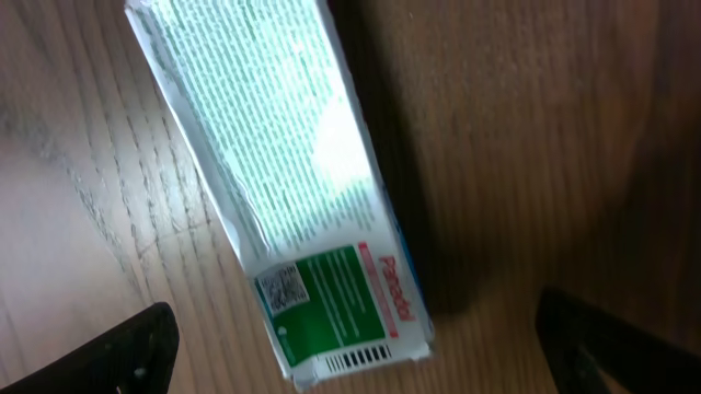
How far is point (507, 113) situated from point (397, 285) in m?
0.065

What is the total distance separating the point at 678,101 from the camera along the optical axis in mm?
106

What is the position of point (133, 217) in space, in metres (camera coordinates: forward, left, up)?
(0.142, 0.086, -0.009)

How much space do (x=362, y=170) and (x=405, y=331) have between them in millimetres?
54

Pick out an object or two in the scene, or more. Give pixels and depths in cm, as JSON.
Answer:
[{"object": "white box", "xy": [287, 164], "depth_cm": 10.3}, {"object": "wooden counter", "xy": [526, 131], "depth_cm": 11.4}]

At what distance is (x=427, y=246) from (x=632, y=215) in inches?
2.63

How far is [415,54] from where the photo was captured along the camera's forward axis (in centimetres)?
11.3

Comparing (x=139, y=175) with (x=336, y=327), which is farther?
(x=139, y=175)

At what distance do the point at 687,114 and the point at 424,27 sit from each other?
8.4cm

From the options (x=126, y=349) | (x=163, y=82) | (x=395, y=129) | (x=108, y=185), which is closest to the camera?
(x=126, y=349)

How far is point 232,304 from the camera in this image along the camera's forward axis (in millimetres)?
145

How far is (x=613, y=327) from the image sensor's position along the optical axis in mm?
71

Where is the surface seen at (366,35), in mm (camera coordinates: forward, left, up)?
(114, -6, 52)

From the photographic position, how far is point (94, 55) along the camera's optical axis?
0.424 feet

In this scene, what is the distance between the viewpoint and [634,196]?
114 millimetres

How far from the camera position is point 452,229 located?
0.124 meters

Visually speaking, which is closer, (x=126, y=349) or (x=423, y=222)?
(x=126, y=349)

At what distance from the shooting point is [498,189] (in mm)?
119
